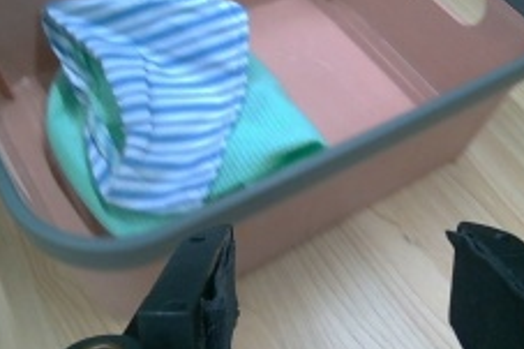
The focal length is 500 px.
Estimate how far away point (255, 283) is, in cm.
25.3
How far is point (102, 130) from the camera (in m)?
0.256
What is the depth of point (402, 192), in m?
0.296
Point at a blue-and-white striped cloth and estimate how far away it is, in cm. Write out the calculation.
Position in the image: (151, 49)
Opposite edges: (82, 106), (243, 96)
Size in the image = √((243 − 82)² + (106 − 96)²) = 161 px
Actual size ≈ 8.5 cm
Depth = focal length × actual size / size in the image = 500 × 8.5 / 161 = 26.4 cm
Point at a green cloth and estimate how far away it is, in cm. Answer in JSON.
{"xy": [275, 139], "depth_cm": 25.7}
